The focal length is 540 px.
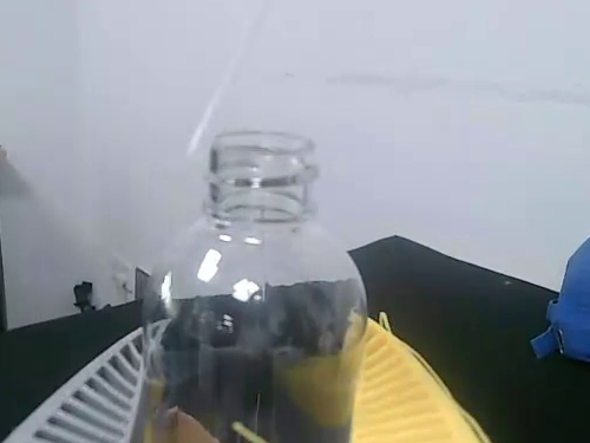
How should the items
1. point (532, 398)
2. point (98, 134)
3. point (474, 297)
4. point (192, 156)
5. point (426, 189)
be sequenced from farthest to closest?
point (98, 134)
point (192, 156)
point (426, 189)
point (474, 297)
point (532, 398)

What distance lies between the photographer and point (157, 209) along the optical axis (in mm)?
1445

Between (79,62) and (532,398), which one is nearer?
(532,398)

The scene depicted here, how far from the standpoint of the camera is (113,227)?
1.66m

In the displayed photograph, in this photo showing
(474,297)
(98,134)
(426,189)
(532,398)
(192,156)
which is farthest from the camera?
(98,134)

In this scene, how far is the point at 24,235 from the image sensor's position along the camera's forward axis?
5.644ft

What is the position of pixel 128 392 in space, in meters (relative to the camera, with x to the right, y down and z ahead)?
(-0.031, 0.032, 0.098)

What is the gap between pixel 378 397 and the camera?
0.10 metres

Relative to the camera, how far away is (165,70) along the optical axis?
1.31 m

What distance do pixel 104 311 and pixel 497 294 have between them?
0.42 meters

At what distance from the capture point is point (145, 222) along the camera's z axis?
150.1cm

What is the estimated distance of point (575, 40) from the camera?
65.4 cm

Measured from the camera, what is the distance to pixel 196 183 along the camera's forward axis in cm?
128.4

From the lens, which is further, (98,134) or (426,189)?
(98,134)

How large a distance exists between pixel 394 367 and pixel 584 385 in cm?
41.5

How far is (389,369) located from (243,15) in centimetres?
106.6

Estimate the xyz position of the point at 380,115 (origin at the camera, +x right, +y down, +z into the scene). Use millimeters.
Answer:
(134, -167, 861)

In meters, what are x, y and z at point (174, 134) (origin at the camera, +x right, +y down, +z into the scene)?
(-0.304, -0.220, 1.326)

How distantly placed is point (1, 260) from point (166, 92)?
868mm

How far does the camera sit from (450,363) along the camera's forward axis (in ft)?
1.53

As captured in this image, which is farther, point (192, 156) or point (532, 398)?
point (192, 156)

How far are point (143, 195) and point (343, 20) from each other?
824 millimetres

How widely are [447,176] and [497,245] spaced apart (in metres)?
0.12
